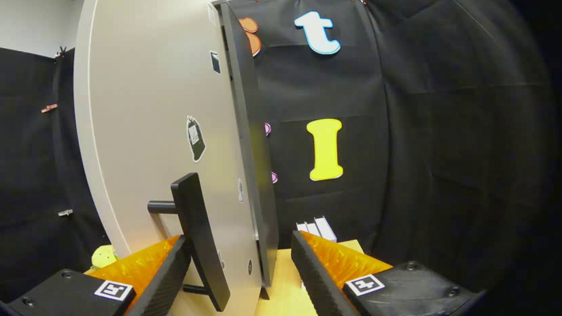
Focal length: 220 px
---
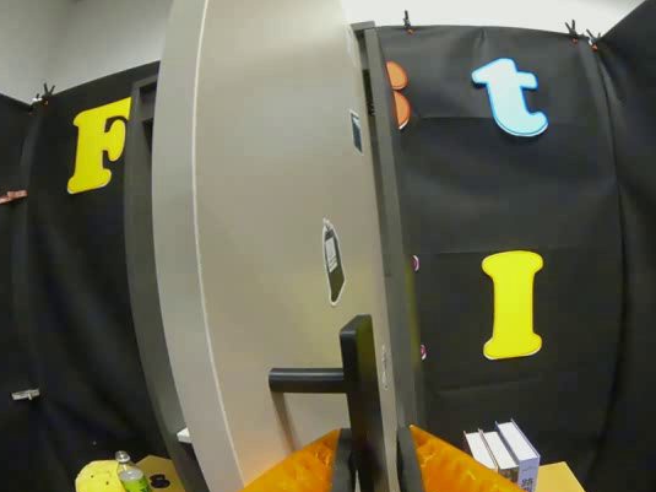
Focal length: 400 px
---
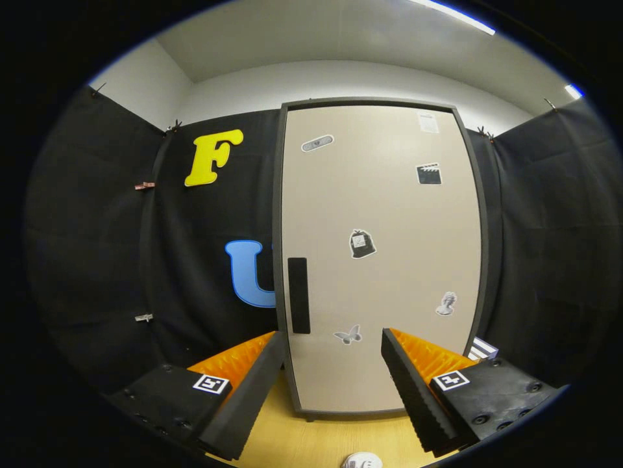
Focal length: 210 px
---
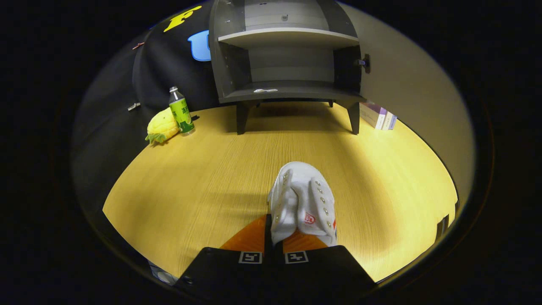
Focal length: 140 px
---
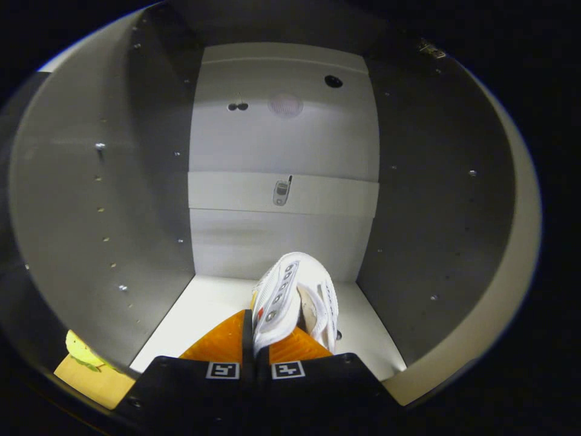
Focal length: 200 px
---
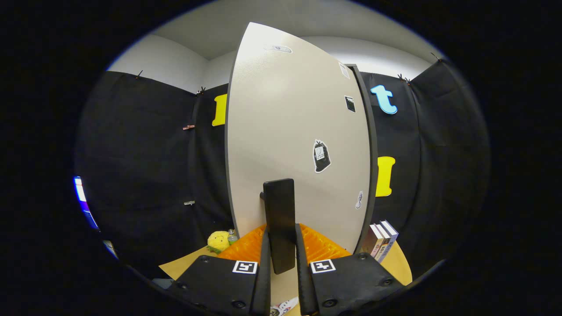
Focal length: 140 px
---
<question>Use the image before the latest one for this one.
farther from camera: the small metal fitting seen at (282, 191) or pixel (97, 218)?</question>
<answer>The small metal fitting seen at (282, 191).</answer>
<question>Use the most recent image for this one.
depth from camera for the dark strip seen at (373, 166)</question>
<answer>28.0cm.</answer>
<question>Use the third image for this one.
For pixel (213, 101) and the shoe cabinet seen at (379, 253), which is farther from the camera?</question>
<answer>Pixel (213, 101).</answer>
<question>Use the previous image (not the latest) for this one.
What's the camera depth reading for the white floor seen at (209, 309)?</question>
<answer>26.8cm.</answer>
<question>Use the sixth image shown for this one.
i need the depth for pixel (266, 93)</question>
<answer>14.3cm.</answer>
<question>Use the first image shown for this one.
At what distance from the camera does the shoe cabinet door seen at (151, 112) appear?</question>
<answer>13.9cm.</answer>
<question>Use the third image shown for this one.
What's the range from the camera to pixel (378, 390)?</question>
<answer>30.6cm.</answer>
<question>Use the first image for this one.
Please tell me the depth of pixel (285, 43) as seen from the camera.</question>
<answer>77.4cm.</answer>
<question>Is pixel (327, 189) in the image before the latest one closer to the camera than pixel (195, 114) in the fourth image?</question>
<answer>Yep.</answer>
